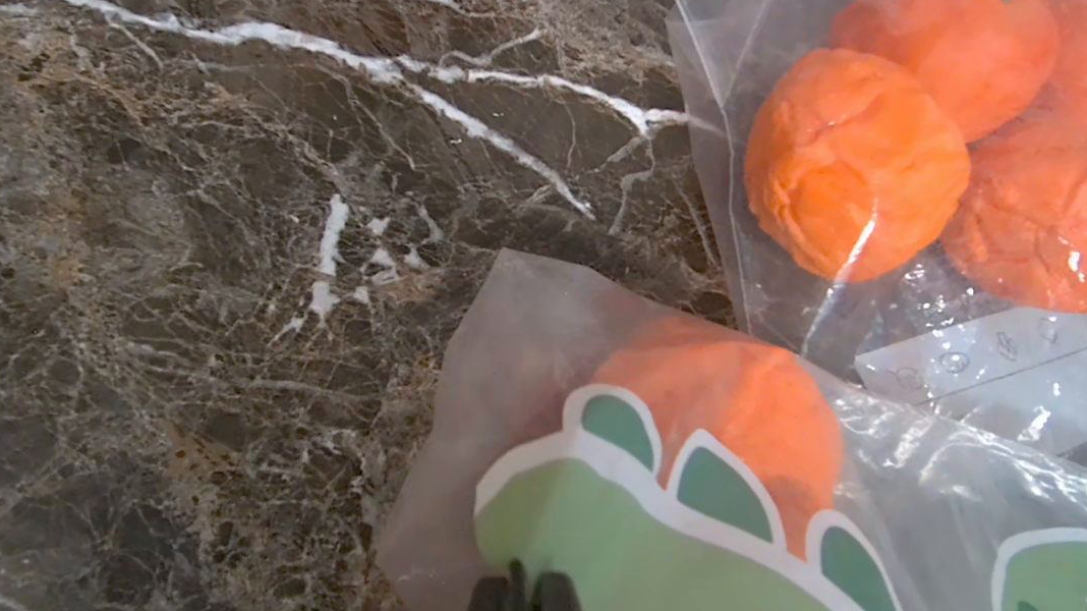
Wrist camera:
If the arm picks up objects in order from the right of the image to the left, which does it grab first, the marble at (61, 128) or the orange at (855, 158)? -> the orange
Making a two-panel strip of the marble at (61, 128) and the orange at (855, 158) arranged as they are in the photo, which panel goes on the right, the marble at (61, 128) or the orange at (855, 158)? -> the orange
